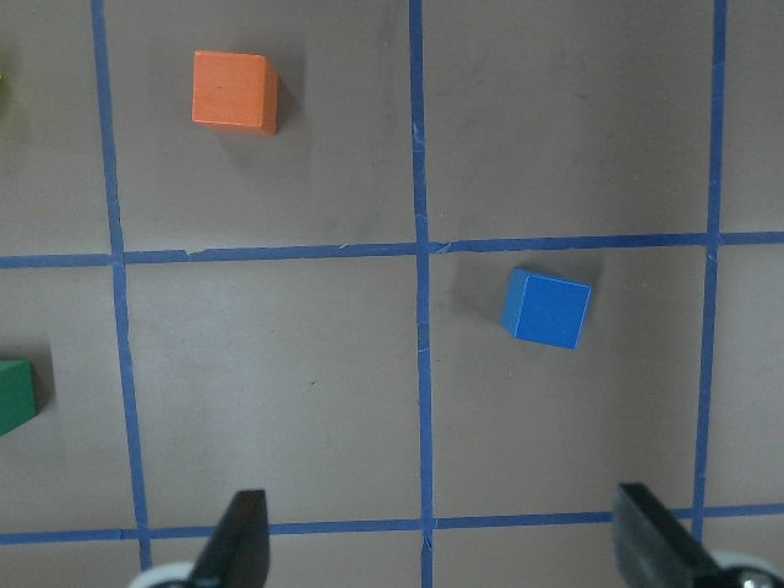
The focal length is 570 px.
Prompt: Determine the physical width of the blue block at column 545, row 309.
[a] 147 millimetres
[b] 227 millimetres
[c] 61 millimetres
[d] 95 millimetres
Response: [c] 61 millimetres

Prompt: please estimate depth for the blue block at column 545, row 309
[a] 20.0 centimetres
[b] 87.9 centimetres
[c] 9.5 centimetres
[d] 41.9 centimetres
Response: [d] 41.9 centimetres

